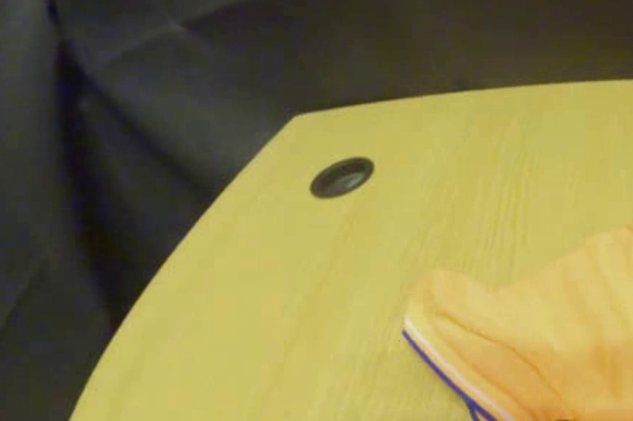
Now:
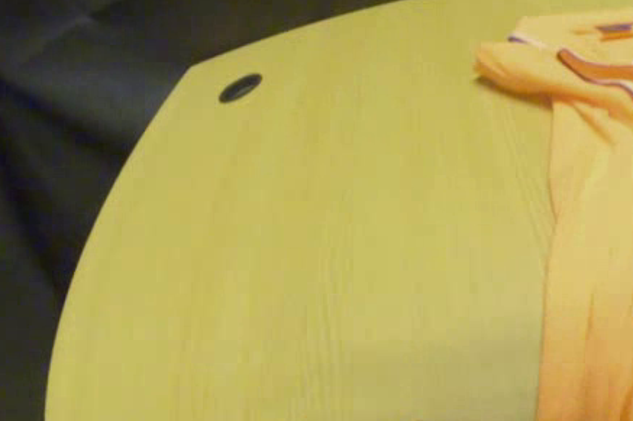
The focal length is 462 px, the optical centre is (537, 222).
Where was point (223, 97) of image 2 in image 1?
[318, 186]
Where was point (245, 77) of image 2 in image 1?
[350, 160]
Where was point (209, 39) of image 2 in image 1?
[322, 85]
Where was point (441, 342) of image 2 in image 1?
out of view
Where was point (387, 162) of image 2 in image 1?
out of view
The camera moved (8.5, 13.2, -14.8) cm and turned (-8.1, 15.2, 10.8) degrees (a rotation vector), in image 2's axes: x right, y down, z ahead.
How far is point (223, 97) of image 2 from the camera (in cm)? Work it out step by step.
Match in image 1: (318, 186)
Lens distortion: too large to triangulate
Depth ≈ 44.5 cm
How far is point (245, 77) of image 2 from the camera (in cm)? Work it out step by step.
Match in image 1: (350, 160)
Lens distortion: too large to triangulate
Depth ≈ 47.7 cm
